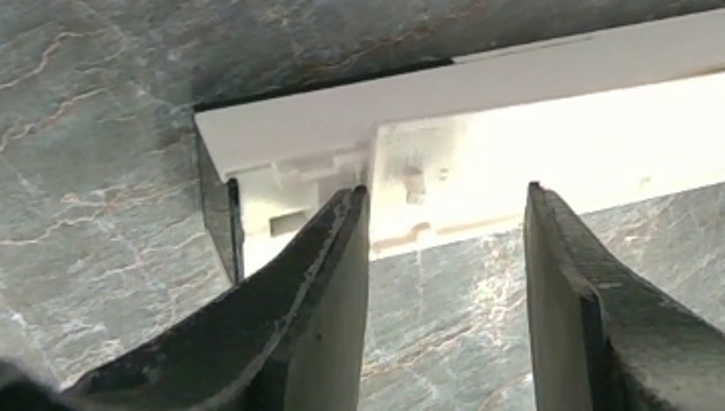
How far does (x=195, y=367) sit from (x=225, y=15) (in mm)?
83

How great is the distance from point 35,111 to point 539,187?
0.087 m

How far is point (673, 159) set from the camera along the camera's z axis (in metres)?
0.176

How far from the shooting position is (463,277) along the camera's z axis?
0.218 m

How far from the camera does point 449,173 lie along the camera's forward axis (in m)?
0.157

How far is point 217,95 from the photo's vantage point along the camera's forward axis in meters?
0.157

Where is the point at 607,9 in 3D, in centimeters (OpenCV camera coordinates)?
(5.3, -4.3, 18.0)

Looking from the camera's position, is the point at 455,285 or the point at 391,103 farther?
the point at 455,285

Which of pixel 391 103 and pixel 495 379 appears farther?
pixel 495 379

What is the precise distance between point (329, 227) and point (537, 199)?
0.035m

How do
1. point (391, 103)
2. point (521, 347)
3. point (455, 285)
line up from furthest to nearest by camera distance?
point (521, 347) > point (455, 285) > point (391, 103)

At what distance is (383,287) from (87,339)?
0.065m

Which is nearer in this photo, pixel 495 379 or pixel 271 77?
pixel 271 77

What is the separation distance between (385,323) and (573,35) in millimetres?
84

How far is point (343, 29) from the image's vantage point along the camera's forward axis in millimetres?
158

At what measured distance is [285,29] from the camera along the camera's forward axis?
154 millimetres

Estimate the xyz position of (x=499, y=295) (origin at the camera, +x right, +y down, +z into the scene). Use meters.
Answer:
(0.037, 0.023, 0.229)

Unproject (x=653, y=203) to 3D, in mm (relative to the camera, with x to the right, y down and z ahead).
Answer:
(80, 0, 230)

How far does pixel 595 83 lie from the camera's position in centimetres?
16.2

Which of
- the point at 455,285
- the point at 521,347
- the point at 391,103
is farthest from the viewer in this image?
the point at 521,347

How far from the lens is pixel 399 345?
8.86 inches

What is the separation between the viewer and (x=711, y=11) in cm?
19.2

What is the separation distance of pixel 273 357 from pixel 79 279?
0.326 ft
